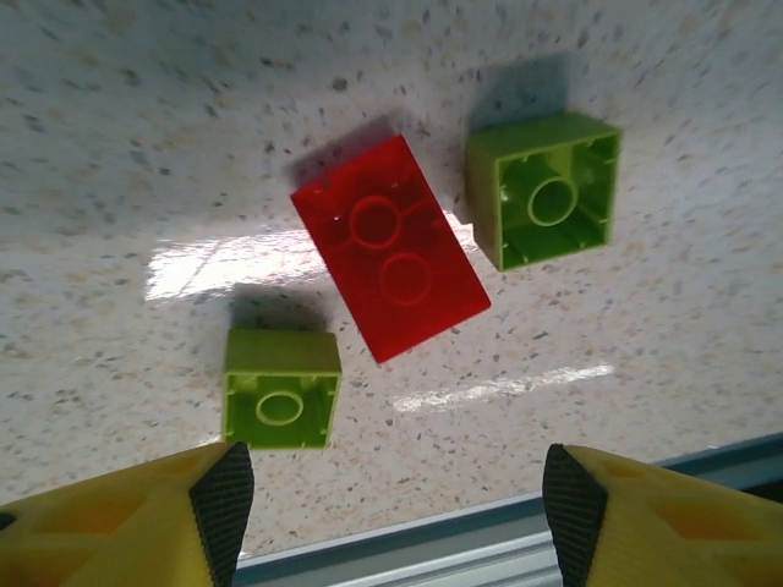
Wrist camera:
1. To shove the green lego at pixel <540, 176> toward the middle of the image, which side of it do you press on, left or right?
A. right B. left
A.
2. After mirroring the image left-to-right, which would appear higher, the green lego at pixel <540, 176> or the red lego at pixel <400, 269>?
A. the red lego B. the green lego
B.
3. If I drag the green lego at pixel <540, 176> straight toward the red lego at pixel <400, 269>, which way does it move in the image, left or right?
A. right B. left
B.
